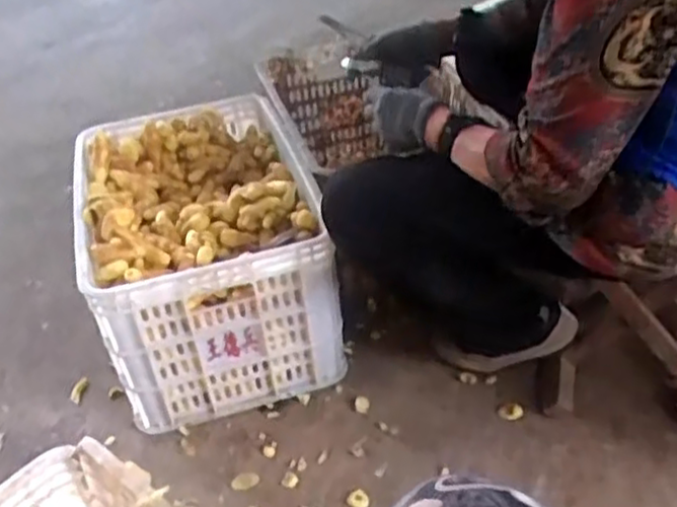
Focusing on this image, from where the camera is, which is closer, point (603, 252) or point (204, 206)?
point (603, 252)

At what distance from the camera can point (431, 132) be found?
927 millimetres

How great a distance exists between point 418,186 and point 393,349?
37.4 centimetres

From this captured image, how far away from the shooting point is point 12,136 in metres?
1.727

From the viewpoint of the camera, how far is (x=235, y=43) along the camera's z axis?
218.6cm

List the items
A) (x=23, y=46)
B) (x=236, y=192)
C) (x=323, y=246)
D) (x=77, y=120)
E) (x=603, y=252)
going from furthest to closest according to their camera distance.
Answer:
(x=23, y=46) → (x=77, y=120) → (x=236, y=192) → (x=323, y=246) → (x=603, y=252)

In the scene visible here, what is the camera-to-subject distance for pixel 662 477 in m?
0.947

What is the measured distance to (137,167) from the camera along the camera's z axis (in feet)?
3.970

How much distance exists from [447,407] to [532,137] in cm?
46.7

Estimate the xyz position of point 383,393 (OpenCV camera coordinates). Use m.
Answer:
(0.069, 0.215, 1.112)

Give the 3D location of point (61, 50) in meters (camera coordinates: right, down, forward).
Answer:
(-0.764, -0.560, 2.001)

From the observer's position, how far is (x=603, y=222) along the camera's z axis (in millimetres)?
801

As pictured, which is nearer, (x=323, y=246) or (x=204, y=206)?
(x=323, y=246)

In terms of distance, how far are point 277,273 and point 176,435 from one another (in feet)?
1.010

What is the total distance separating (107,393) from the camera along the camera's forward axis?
115.9 cm

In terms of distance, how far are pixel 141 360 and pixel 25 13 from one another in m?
1.556

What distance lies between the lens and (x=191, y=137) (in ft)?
4.004

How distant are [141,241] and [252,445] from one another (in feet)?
1.100

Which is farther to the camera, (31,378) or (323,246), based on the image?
(31,378)

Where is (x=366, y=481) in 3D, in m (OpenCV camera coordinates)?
(0.039, 0.316, 1.010)

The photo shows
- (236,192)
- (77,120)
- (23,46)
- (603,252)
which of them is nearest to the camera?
(603,252)

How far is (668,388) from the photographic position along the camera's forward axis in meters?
1.011

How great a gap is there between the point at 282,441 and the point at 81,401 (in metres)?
0.336
